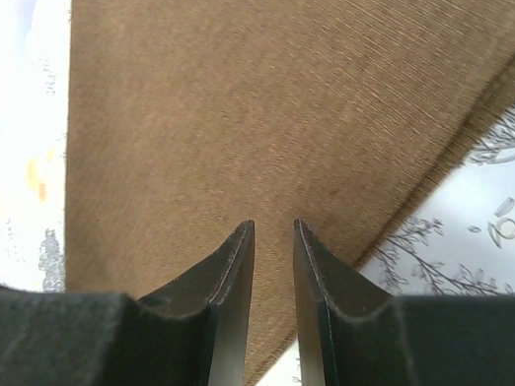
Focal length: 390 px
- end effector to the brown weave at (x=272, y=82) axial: 3.0 inches
